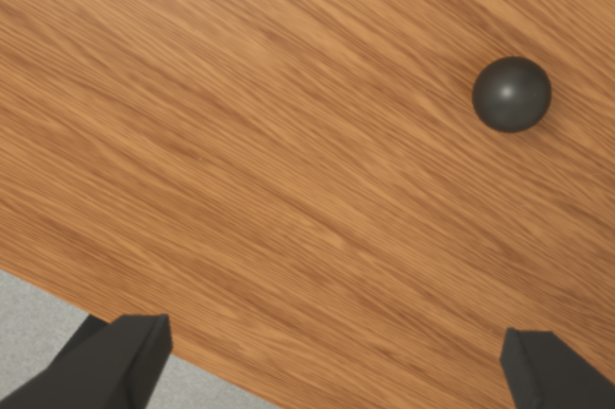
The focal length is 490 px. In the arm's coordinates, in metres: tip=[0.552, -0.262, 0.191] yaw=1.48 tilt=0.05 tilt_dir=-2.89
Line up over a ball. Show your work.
Ball: pixel (511, 94)
Spot straight below the gripper: (354, 96)
Error right in the image: about 0.082 m
Error up in the image: about 0.015 m
Image right, in the arm's axes = (cos(yaw), sin(yaw)) = (cos(1.48), sin(1.48)) = (0.091, 0.996)
Image up, in the arm's axes = (-sin(yaw), cos(yaw)) = (-0.996, 0.091)
Move = error right * image right + error up * image up = 0.082 * (0.091, 0.996) + 0.015 * (-0.996, 0.091) = (-0.007, 0.083) m
New position = tip + move = (0.552, -0.262) + (-0.007, 0.083) = (0.545, -0.179) m
Distance to move = sqrt((-0.007)^2 + 0.083^2) = 0.083 m
Lined up already (within 0.02 m)? 0.083 >= 0.02, so no
